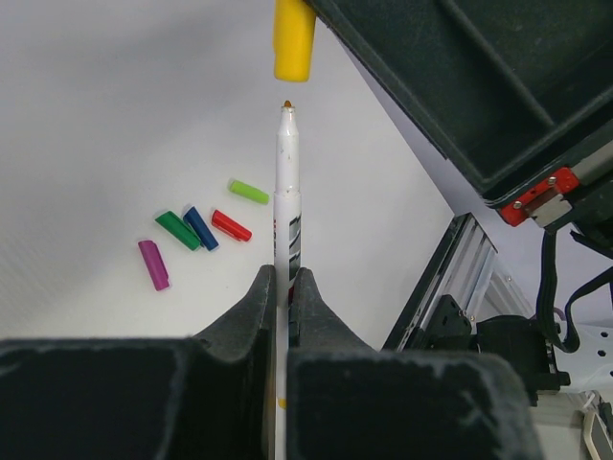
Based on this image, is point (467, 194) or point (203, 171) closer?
point (203, 171)

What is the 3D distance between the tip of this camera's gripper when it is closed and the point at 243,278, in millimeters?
214

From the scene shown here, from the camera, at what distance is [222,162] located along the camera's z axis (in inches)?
14.84

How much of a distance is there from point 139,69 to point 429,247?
1.434ft

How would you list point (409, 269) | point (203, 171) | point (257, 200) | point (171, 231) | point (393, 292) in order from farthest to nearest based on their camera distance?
point (409, 269), point (393, 292), point (257, 200), point (203, 171), point (171, 231)

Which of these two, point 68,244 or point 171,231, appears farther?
point 171,231

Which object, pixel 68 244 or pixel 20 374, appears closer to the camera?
pixel 20 374

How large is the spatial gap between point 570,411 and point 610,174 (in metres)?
0.832

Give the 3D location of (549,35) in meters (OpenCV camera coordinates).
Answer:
(0.059, -0.048, 0.090)

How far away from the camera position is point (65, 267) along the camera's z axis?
26.8cm

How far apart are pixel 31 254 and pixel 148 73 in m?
0.198

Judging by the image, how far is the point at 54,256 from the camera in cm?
26.6

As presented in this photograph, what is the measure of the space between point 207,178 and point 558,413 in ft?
2.468

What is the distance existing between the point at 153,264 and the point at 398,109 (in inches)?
19.06

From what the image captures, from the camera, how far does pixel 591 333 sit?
1.176 ft

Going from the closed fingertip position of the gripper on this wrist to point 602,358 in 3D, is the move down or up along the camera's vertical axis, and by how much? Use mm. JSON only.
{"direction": "down", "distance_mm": 100}

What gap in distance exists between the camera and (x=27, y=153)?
0.901 feet

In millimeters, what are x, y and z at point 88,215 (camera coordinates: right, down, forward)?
(-168, -14, 288)

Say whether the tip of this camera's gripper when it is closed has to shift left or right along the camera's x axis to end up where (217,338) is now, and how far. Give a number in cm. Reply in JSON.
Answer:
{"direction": "left", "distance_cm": 2.0}

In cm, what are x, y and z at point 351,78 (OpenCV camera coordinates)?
(7.0, -23.2, 56.2)

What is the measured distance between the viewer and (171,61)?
0.375 m

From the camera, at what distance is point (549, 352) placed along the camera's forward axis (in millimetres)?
376

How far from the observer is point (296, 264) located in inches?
5.36

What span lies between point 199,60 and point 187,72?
0.080 ft

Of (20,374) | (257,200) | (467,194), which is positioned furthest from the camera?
(467,194)

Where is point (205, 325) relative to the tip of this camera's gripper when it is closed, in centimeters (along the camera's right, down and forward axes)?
(-8.6, 6.0, 16.9)

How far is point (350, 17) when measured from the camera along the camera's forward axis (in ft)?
0.308
